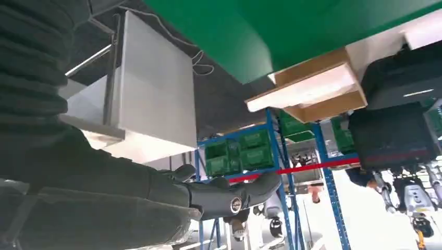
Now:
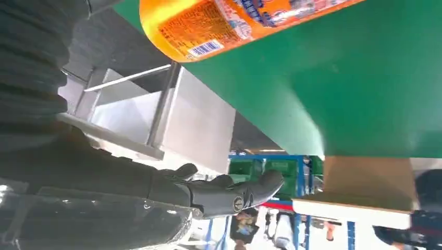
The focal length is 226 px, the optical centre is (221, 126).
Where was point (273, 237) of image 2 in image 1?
[263, 210]
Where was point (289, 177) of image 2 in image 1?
[263, 146]
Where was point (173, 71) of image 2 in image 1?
[116, 49]
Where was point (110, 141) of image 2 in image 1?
hidden
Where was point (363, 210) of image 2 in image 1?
[307, 78]
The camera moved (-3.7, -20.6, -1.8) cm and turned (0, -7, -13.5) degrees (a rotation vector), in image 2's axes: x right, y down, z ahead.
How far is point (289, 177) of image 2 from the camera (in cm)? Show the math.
Match in image 1: (263, 146)
Lens distortion: small
Corrected for the turn = (263, 146) rotated by (0, 7, 13.5) degrees = (286, 159)
Disparity in y = 159 − 177 = -18 px
Pixels from centre = 159 − 126 = 33 px
Depth = (focal length × move down − pixels from centre × move ahead) ÷ disparity = (226 × (-20.6) − 33 × (-1.8)) ÷ (-18) = (-4655.6 − (-59.4)) ÷ (-18) = -4596.2 ÷ (-18) = 255.3 cm
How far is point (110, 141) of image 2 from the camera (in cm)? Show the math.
Match in image 1: hidden, so can't triangulate
Estimated depth ≈ 90.8 cm
